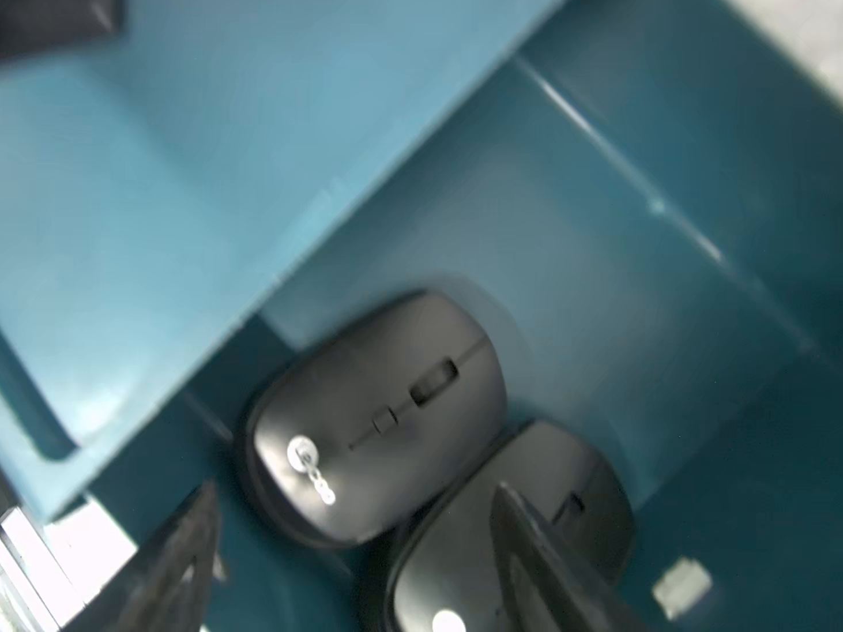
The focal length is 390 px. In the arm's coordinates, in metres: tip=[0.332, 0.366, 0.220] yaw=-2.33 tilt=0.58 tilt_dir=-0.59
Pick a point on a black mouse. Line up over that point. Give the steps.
Black mouse: at (365, 428)
Where the gripper would land: (379, 452)
Offset right in the image ≈ -0.005 m
Offset up in the image ≈ 0.008 m
Image right, in the arm's axes = (cos(yaw), sin(yaw)) = (cos(-2.33), sin(-2.33)) = (-0.688, -0.725)
Image up, in the arm's axes = (-sin(yaw), cos(yaw)) = (0.725, -0.688)
Move = offset right × image right + offset up × image up = -0.005 × (-0.688, -0.725) + 0.008 × (0.725, -0.688) = (0.009, -0.002) m
New position = tip + move = (0.332, 0.366) + (0.009, -0.002) = (0.341, 0.364) m
Distance to move = √(0.009² + (-0.002)²) = 0.009 m
Lined up already (within 0.02 m)? 0.009 < 0.02, so yes
